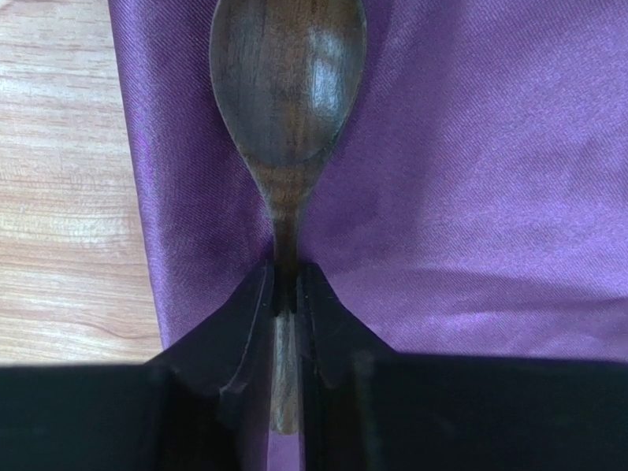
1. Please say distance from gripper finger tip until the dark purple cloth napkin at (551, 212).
It's 0.074 metres.
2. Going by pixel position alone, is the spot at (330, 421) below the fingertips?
Yes.
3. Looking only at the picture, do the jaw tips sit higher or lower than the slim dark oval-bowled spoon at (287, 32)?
In the picture, the jaw tips appear lower than the slim dark oval-bowled spoon at (287, 32).
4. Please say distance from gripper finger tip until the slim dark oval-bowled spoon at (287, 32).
It's 0.071 metres.
